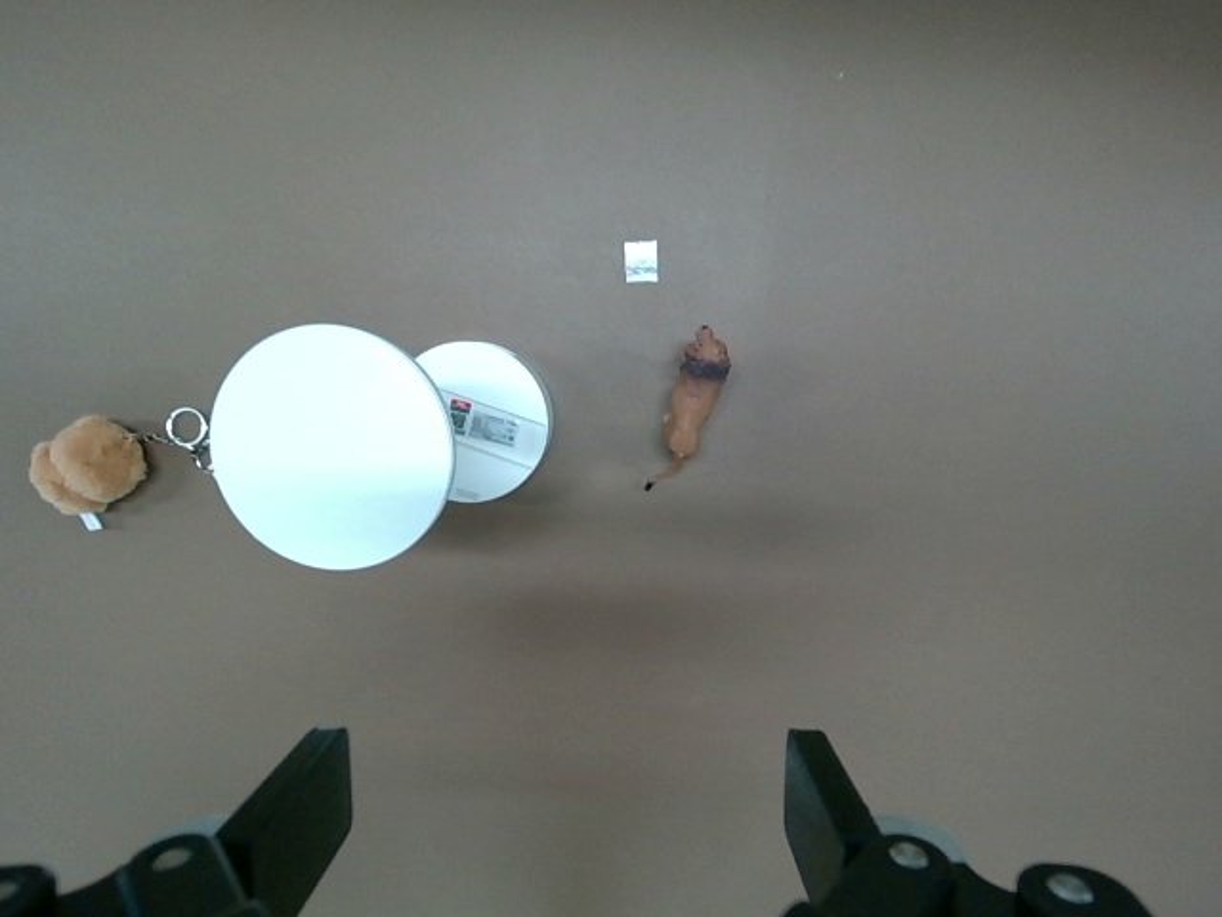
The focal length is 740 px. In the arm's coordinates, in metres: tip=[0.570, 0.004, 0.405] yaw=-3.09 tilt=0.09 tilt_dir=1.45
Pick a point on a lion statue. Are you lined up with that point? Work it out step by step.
Lion statue: pixel (692, 400)
Going straight down, the gripper lands at: (611, 455)
Error right in the image ≈ 0.058 m
Error up in the image ≈ 0.046 m
Image right, in the arm's axes = (cos(yaw), sin(yaw)) = (cos(-3.09), sin(-3.09)) = (-0.999, -0.052)
Image up, in the arm's axes = (-sin(yaw), cos(yaw)) = (0.052, -0.999)
Move = error right × image right + error up × image up = 0.058 × (-0.999, -0.052) + 0.046 × (0.052, -0.999) = (-0.056, -0.049) m
New position = tip + move = (0.570, 0.004) + (-0.056, -0.049) = (0.514, -0.045) m
Length of the move = √((-0.056)² + (-0.049)²) = 0.074 m
Lined up (within 0.02 m)? 0.074 ≥ 0.02, so no
